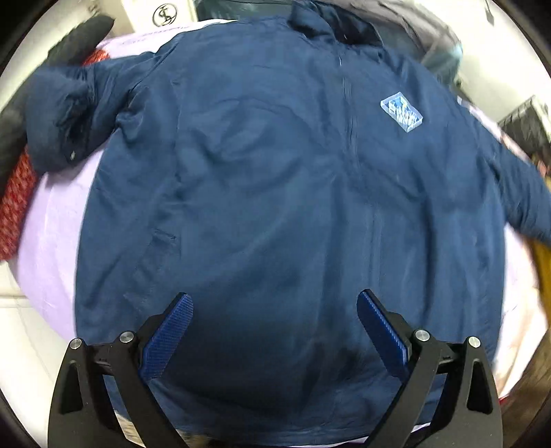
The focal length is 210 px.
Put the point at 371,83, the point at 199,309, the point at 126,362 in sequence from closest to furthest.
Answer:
the point at 126,362 < the point at 199,309 < the point at 371,83

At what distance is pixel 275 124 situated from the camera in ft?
0.572

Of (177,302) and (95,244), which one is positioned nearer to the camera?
(177,302)

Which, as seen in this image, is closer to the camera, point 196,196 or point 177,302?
point 177,302

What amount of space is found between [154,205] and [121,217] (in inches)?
1.54

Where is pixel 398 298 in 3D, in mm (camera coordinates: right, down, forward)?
(106, 58, 151)

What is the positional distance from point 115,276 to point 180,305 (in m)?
0.109

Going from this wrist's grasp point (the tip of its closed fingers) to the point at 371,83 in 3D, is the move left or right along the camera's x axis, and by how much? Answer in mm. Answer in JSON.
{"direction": "right", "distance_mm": 124}

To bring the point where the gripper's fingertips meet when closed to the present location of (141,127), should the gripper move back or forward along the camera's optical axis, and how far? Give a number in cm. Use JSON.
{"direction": "forward", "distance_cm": 3.6}

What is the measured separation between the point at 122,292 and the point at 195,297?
0.075 m

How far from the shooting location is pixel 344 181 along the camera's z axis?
0.175 meters

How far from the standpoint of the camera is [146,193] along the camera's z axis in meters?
0.162

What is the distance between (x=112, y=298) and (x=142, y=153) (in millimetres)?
142

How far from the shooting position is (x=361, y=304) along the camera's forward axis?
4.06 inches

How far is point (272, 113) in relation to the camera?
0.176 meters

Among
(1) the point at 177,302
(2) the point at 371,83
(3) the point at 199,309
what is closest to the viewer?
(1) the point at 177,302

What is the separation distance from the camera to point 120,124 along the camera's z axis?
0.171 meters

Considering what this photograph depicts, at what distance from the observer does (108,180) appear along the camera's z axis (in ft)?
0.534

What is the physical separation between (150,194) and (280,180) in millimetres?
115

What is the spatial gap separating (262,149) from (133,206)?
127 mm

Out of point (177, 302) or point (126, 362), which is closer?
point (126, 362)

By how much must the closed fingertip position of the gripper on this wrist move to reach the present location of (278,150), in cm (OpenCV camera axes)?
(0.3, -10.2, 3.8)

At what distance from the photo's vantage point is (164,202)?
16.0cm

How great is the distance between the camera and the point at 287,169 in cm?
16.6

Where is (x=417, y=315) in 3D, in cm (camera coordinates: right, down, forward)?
(13.1, 7.8, 15.0)

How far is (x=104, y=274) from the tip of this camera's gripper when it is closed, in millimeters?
157

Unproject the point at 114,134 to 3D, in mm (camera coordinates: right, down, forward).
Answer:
(-189, -112, 174)
